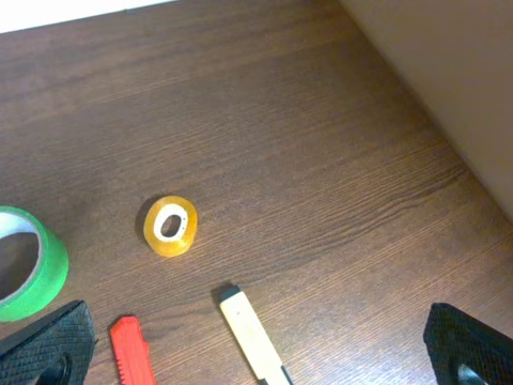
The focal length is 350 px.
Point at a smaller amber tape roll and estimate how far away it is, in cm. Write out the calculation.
Location: (171, 246)
Edge pixels: (162, 254), (178, 197)
Size in pixels = sqrt((178 - 162)**2 + (254 - 197)**2) = 59 px
Real size ~ 5.9 cm
Distance = focal length * real size / size in pixels = 350 * 5.9 / 59 = 35.0 cm
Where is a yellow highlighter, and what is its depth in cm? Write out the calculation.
Location: (261, 354)
Edge pixels: (240, 346), (265, 333)
Size in pixels = sqrt((265 - 240)**2 + (346 - 333)**2) = 28 px
Real size ~ 2.5 cm
Distance = focal length * real size / size in pixels = 350 * 2.5 / 28 = 31.2 cm
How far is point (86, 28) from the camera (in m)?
0.46
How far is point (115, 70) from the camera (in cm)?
43.7
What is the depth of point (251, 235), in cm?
37.0
